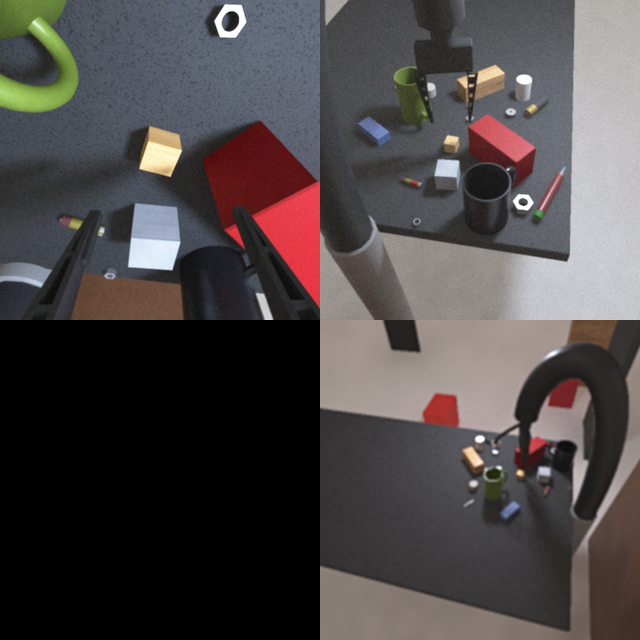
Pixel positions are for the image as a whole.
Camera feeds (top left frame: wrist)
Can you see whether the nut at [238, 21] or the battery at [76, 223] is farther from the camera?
The battery.

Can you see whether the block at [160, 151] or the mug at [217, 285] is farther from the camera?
The mug.

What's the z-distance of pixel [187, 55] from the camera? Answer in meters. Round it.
Roughly 0.15 m.

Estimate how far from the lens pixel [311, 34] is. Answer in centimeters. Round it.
Roughly 15 cm.

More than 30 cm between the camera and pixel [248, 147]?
Nope.

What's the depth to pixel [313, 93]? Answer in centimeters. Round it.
Roughly 17 cm.

